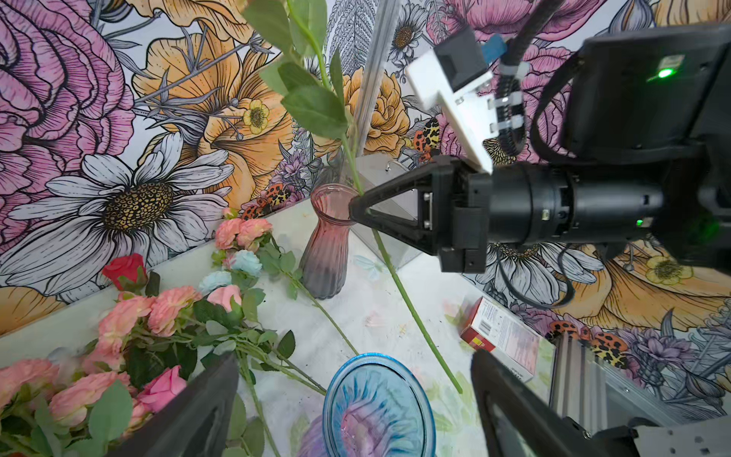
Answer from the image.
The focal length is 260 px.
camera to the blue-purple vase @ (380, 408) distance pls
Around 10.5 inches.
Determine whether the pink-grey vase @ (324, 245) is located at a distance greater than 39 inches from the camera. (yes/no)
No.
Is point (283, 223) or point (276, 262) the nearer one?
Point (276, 262).
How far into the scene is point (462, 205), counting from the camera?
Around 6.8 inches.
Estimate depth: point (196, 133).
Around 17.8 inches.
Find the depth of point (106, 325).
Around 13.0 inches.
